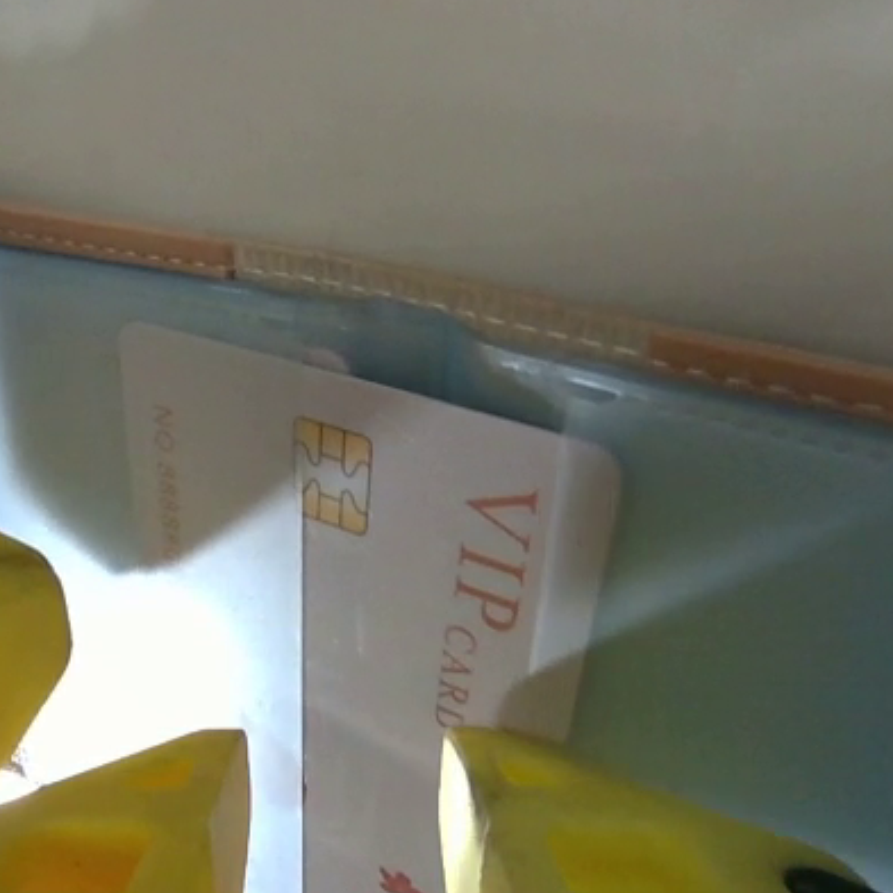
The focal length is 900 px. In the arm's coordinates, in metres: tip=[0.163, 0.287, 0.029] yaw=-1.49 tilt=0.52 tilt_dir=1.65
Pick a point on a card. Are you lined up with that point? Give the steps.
Card: at (396, 591)
Going straight down, the gripper lands at: (393, 713)
Offset right in the image: about 0.000 m
Offset up in the image: about 0.017 m
Image right, in the arm's axes = (cos(yaw), sin(yaw)) = (cos(-1.49), sin(-1.49)) = (0.081, -0.997)
Image up, in the arm's axes = (-sin(yaw), cos(yaw)) = (0.997, 0.081)
Move = offset right * image right + offset up * image up = 0.000 * (0.081, -0.997) + 0.017 * (0.997, 0.081) = (0.017, 0.001) m
Goal = tip + move = (0.163, 0.287) + (0.017, 0.001) = (0.180, 0.288) m
Distance to move = sqrt(0.017^2 + 0.001^2) = 0.017 m
Lined up (within 0.02 m)? 0.017 < 0.02, so yes
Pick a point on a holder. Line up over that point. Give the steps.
Holder: at (67, 239)
Going straight down, the gripper lands at: (393, 713)
Offset right in the image: about -0.047 m
Offset up in the image: about 0.048 m
Image right, in the arm's axes = (cos(yaw), sin(yaw)) = (cos(-1.49), sin(-1.49)) = (0.081, -0.997)
Image up, in the arm's axes = (-sin(yaw), cos(yaw)) = (0.997, 0.081)
Move = offset right * image right + offset up * image up = -0.047 * (0.081, -0.997) + 0.048 * (0.997, 0.081) = (0.044, 0.051) m
Goal = tip + move = (0.163, 0.287) + (0.044, 0.051) = (0.207, 0.338) m
Distance to move = sqrt(0.044^2 + 0.051^2) = 0.067 m
Lined up already (within 0.02 m)? 0.067 >= 0.02, so no
